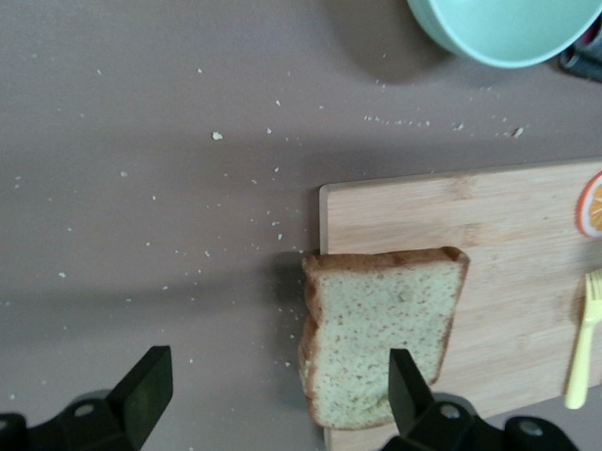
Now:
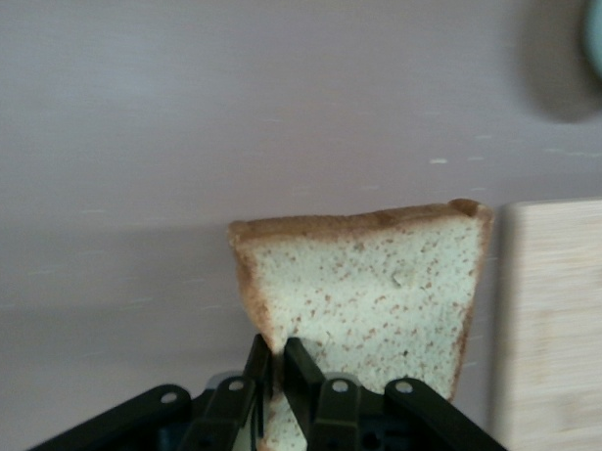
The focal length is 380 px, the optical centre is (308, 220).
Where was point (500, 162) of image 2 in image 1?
[302, 135]
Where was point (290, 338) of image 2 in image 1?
moved
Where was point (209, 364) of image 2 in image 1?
out of view
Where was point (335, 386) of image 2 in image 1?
on the gripper
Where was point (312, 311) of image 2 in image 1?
moved
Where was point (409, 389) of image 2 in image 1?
on the gripper
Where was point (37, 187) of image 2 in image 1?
out of view
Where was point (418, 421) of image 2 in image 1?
on the gripper
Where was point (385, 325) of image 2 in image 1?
moved
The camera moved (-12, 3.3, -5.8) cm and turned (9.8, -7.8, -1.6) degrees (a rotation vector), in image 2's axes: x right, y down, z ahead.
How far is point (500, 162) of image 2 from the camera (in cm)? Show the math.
Same point in image 1: (302, 135)
Lens distortion: small
With the camera's turn undone = (302, 135) rotated by (-9.8, 7.8, 1.6) degrees = (355, 202)
Parallax in x = 355 − 500 = -145 px
Pixels from centre = 355 − 308 = 47 px
Depth = (focal length × move right − pixels from centre × move ahead) ÷ parallax = (380 × (-12) − 47 × (-5.8)) ÷ (-145) = (-4560 − (-272.6)) ÷ (-145) = -4287.4 ÷ (-145) = 29.6 cm
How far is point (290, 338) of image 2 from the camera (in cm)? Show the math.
Same point in image 1: it moved, so can't triangulate
Depth ≈ 15.2 cm
